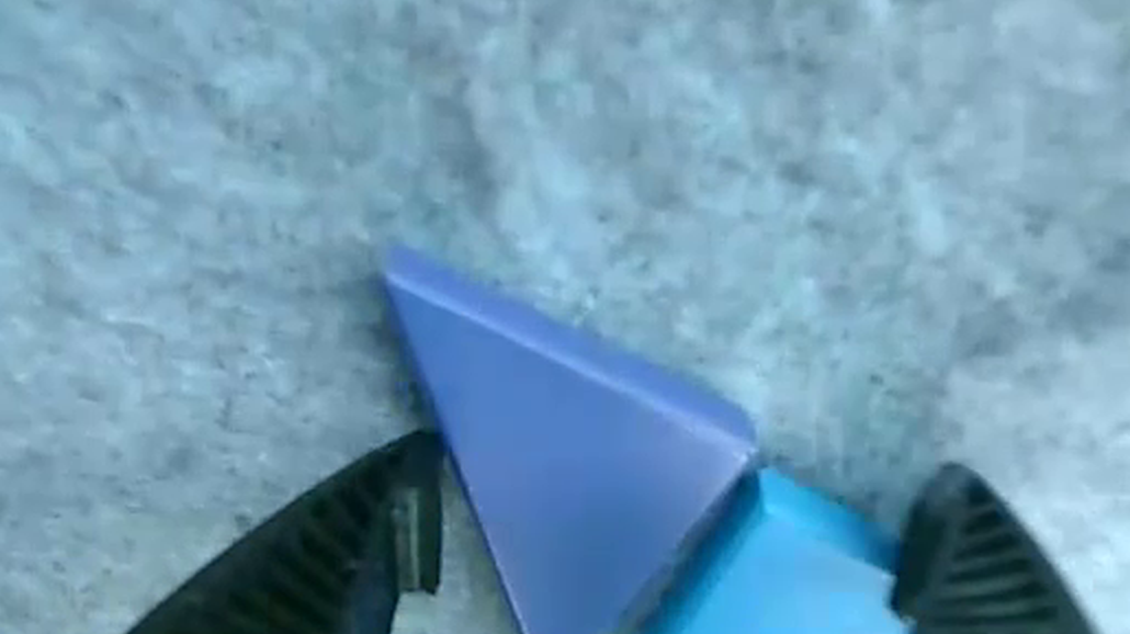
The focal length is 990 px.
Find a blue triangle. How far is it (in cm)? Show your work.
Pixel: (593, 457)
Endpoints: (460, 474), (690, 383)
Size in the image = sqrt((690 - 460)**2 + (474 - 383)**2) = 247 px
Real size ~ 2.7 cm
Depth = focal length * real size / size in the image = 990 * 2.7 / 247 = 10.8 cm
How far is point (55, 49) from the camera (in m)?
0.10
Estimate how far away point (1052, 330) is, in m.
0.11
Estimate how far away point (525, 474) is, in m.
0.11
